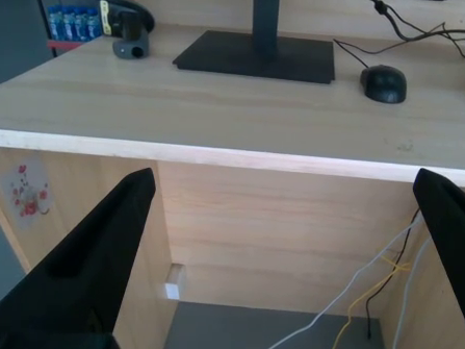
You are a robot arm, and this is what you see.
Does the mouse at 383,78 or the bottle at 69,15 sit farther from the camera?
bottle

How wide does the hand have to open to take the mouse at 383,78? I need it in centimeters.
5.3

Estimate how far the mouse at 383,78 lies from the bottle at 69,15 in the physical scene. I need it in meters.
1.642

